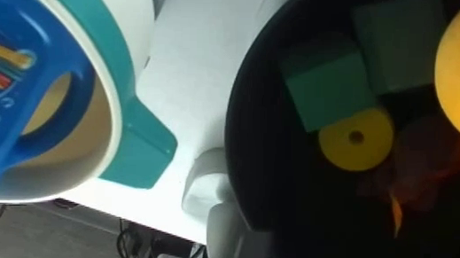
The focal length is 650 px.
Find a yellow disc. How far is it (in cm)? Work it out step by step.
Pixel: (357, 137)
Endpoints: (325, 156), (393, 129)
Size in pixels = sqrt((393 - 325)**2 + (156 - 129)**2) = 73 px
Actual size ~ 3.5 cm
Distance from the camera = focal length * actual size / size in pixels = 650 * 3.5 / 73 = 31.2 cm
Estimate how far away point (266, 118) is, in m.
0.284
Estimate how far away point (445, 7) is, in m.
0.267
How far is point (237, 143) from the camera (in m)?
0.272
